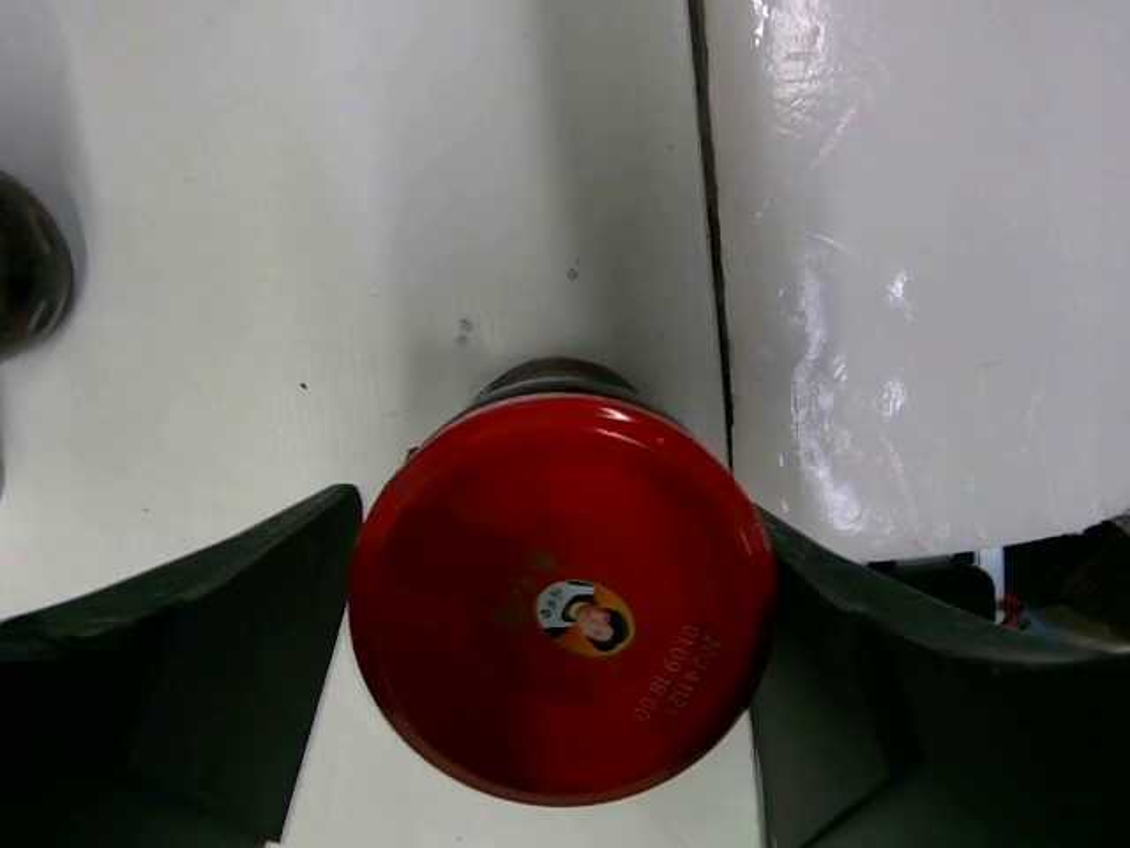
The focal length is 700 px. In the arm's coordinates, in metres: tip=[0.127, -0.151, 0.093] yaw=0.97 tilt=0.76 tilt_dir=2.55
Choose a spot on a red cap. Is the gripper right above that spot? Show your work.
Red cap: pixel (562, 587)
Where the gripper would land: (536, 507)
Gap right in the image: about 0.006 m
Gap up in the image: about -0.001 m
Image right, in the arm's axes = (cos(yaw), sin(yaw)) = (cos(0.97), sin(0.97)) = (0.565, 0.825)
Image up, in the arm's axes = (-sin(yaw), cos(yaw)) = (-0.825, 0.565)
Move = gap right * image right + gap up * image up = 0.006 * (0.565, 0.825) + (-0.001) * (-0.825, 0.565) = (0.004, 0.004) m
Goal = tip + move = (0.127, -0.151) + (0.004, 0.004) = (0.131, -0.147) m
Distance to move = sqrt(0.004^2 + 0.004^2) = 0.006 m
Lined up (within 0.02 m)? 0.006 < 0.02, so yes
